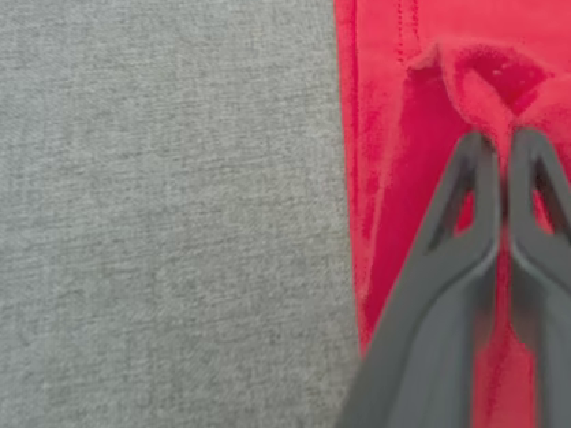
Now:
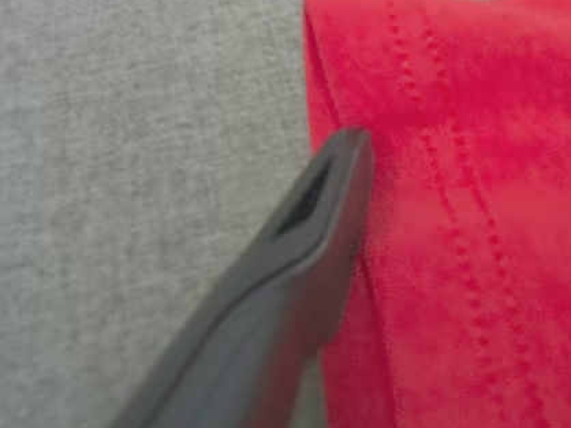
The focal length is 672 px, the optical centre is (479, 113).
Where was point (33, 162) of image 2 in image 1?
out of view
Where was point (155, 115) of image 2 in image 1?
out of view
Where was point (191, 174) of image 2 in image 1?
out of view
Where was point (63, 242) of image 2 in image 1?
out of view
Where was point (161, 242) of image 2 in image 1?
out of view
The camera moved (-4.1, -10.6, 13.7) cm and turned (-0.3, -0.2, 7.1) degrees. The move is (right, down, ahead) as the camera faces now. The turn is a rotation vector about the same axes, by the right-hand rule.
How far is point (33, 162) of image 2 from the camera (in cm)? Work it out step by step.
Match in image 1: out of view, so can't triangulate
Depth by eye ≈ 9.5 cm
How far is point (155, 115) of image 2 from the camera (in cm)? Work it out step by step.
Match in image 1: out of view, so can't triangulate
Depth by eye ≈ 10.1 cm
